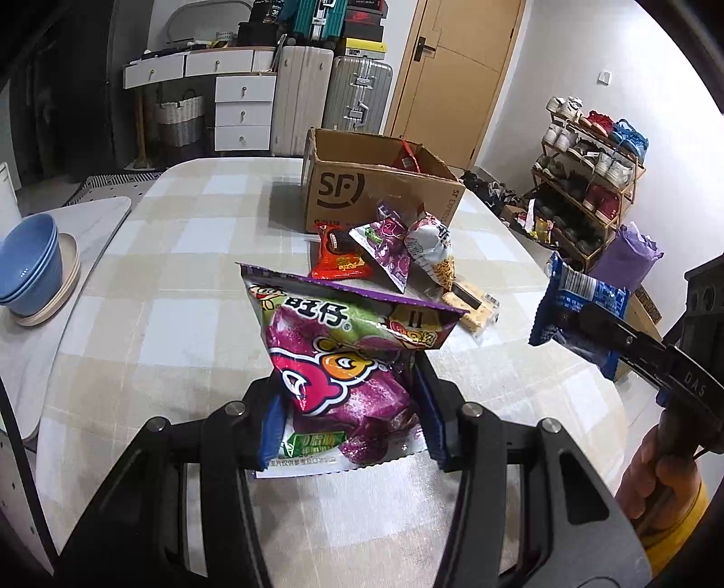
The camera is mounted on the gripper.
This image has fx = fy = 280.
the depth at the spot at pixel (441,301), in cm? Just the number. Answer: 33.1
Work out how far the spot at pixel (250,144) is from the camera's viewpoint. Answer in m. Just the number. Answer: 1.517
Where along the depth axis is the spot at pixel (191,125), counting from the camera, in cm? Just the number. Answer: 132.6
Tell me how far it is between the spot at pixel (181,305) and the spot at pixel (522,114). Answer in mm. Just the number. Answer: 2815
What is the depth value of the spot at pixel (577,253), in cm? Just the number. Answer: 132.7
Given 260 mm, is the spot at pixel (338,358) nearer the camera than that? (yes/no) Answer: yes
